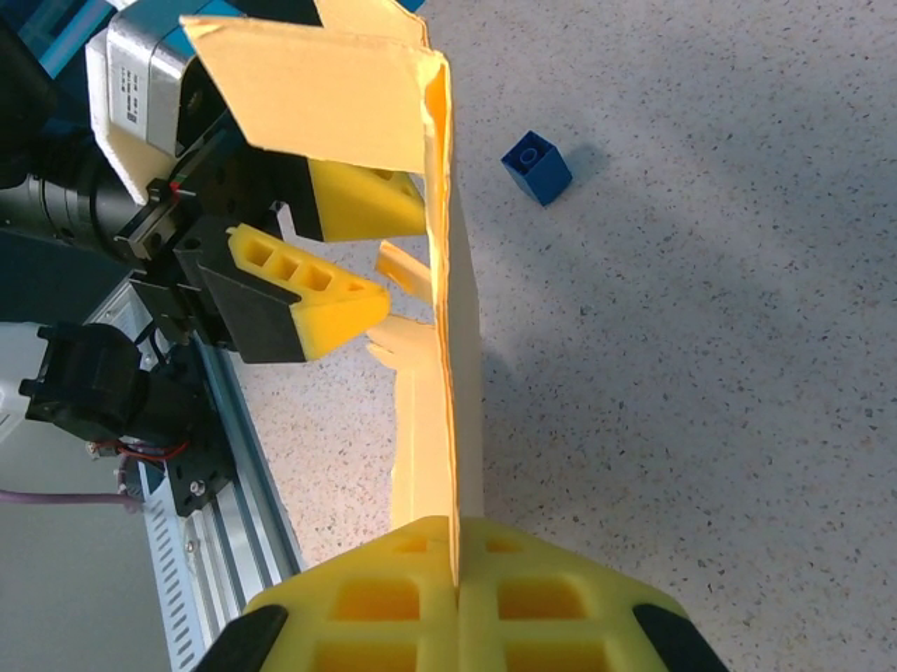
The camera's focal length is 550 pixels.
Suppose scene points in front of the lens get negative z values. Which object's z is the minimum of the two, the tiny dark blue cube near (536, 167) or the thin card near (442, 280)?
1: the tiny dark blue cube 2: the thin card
1: the tiny dark blue cube
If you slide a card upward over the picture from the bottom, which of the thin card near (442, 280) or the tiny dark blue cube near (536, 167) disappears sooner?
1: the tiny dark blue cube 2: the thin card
2: the thin card
